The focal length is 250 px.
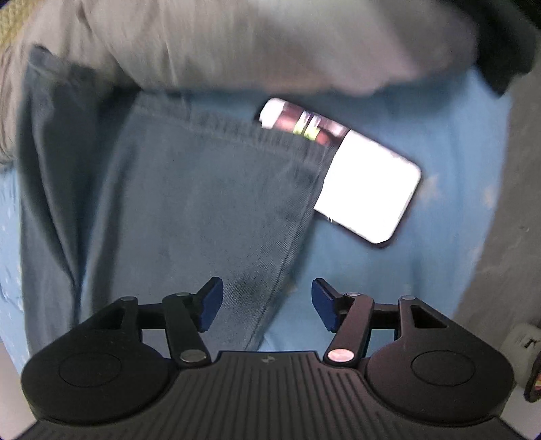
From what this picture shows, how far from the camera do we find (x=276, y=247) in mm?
191

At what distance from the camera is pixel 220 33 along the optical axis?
0.104m

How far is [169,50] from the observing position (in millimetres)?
127

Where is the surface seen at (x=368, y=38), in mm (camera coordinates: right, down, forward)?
(45, -83, 87)

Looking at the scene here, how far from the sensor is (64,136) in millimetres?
179

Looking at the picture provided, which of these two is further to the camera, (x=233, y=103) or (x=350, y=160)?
(x=233, y=103)

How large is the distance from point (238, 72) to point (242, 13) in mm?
45

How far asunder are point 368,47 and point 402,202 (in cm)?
11.1

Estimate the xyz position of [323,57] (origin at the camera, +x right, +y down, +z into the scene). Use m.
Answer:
(0.027, -0.081, 0.105)

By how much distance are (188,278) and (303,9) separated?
0.212m

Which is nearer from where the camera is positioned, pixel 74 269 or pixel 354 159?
pixel 354 159

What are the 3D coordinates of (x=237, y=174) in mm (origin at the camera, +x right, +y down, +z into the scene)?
(-26, -37, 201)

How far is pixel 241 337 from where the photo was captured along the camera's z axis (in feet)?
0.651

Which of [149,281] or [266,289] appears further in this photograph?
[149,281]

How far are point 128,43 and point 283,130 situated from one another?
139mm

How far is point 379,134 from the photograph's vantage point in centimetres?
17.2

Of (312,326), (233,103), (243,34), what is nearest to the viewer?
(243,34)

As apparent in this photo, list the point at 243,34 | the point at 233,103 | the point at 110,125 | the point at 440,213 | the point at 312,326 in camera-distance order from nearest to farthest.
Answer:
1. the point at 243,34
2. the point at 440,213
3. the point at 312,326
4. the point at 233,103
5. the point at 110,125

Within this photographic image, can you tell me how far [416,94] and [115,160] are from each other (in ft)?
0.983

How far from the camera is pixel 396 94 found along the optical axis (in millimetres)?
167

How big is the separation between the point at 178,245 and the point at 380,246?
0.546 feet

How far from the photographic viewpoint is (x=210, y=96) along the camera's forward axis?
0.216 meters

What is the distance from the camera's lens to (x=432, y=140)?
0.528 ft
